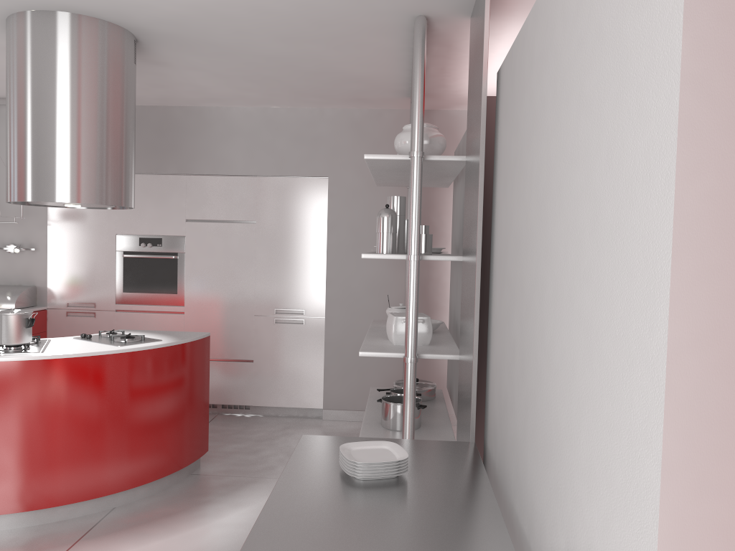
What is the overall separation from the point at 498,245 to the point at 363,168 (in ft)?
9.71

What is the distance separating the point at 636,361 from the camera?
38.8 inches

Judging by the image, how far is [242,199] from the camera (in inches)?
210

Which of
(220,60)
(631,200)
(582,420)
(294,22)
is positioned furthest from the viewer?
(220,60)

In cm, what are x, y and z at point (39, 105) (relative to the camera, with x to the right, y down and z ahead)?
(-164, -85, 319)

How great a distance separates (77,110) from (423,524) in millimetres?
2651

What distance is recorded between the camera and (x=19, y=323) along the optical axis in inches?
128

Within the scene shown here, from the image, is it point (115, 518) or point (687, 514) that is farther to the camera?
point (115, 518)

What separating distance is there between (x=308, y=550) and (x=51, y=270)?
4638 millimetres

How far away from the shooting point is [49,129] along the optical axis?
3.19m

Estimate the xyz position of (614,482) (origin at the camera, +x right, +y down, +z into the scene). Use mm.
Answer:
(415, 347, 1068)

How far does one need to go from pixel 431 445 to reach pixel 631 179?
5.68ft

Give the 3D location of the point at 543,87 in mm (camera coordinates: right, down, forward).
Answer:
(475, -508, 1717)

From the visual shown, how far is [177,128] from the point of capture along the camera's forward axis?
5.33 m

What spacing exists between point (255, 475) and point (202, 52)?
2626mm

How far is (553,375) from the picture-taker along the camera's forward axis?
152 centimetres

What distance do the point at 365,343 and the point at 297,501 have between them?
5.52 feet

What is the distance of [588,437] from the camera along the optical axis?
122cm

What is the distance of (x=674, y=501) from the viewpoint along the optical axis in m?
0.88

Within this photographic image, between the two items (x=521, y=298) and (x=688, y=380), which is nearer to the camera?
(x=688, y=380)

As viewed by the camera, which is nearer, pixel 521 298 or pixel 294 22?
pixel 521 298

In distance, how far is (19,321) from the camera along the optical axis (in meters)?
3.26

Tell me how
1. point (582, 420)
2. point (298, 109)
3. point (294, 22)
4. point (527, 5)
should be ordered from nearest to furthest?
point (582, 420), point (527, 5), point (294, 22), point (298, 109)
